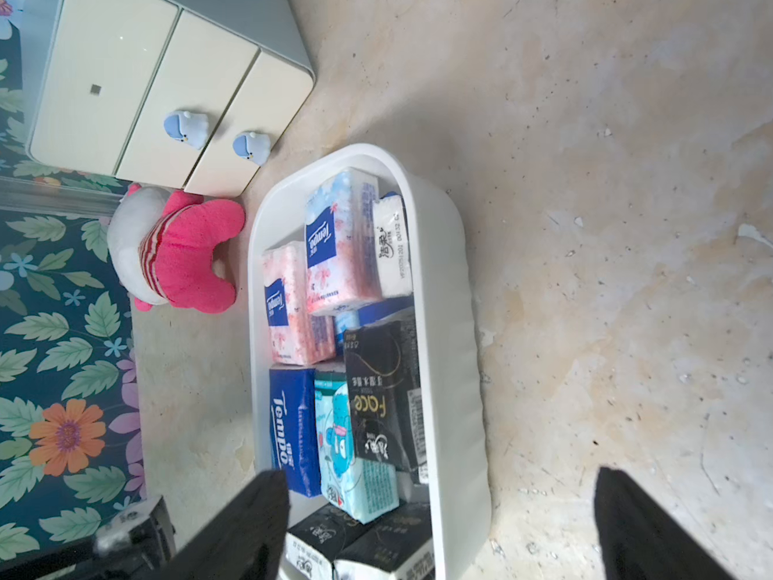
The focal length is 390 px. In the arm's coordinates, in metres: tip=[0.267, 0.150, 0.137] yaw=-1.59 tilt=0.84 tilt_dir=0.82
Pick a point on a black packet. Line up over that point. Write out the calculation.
Black packet: pixel (386, 567)
Where the gripper would land: (594, 392)
Error right in the image ≈ -0.078 m
Error up in the image ≈ -0.078 m
Image right, in the arm's axes = (cos(yaw), sin(yaw)) = (cos(-1.59), sin(-1.59)) = (-0.019, -1.000)
Image up, in the arm's axes = (-sin(yaw), cos(yaw)) = (1.000, -0.019)
Move = error right * image right + error up * image up = -0.078 * (-0.019, -1.000) + (-0.078) * (1.000, -0.019) = (-0.077, 0.079) m
New position = tip + move = (0.267, 0.150) + (-0.077, 0.079) = (0.190, 0.229) m
Length of the move = sqrt((-0.077)^2 + 0.079^2) = 0.110 m
Already lined up (within 0.02 m)? 0.110 >= 0.02, so no
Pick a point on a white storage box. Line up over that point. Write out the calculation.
White storage box: pixel (293, 189)
Where the gripper would land: (594, 392)
Error right in the image ≈ -0.169 m
Error up in the image ≈ 0.110 m
Image right, in the arm's axes = (cos(yaw), sin(yaw)) = (cos(-1.59), sin(-1.59)) = (-0.019, -1.000)
Image up, in the arm's axes = (-sin(yaw), cos(yaw)) = (1.000, -0.019)
Move = error right * image right + error up * image up = -0.169 * (-0.019, -1.000) + 0.110 * (1.000, -0.019) = (0.113, 0.167) m
New position = tip + move = (0.267, 0.150) + (0.113, 0.167) = (0.380, 0.317) m
Length of the move = sqrt(0.113^2 + 0.167^2) = 0.202 m
Already lined up (within 0.02 m)? 0.202 >= 0.02, so no
